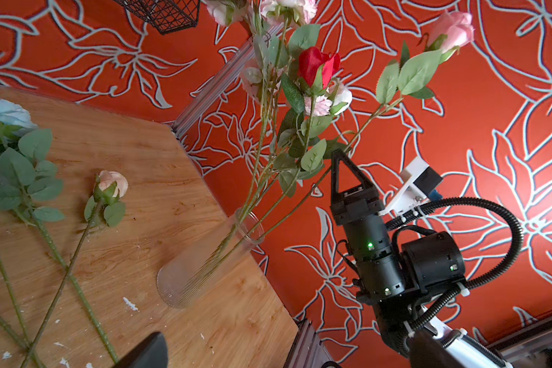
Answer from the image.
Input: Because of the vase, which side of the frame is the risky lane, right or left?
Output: left
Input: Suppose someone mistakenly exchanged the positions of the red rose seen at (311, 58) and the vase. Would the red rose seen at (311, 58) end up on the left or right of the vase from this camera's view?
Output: left
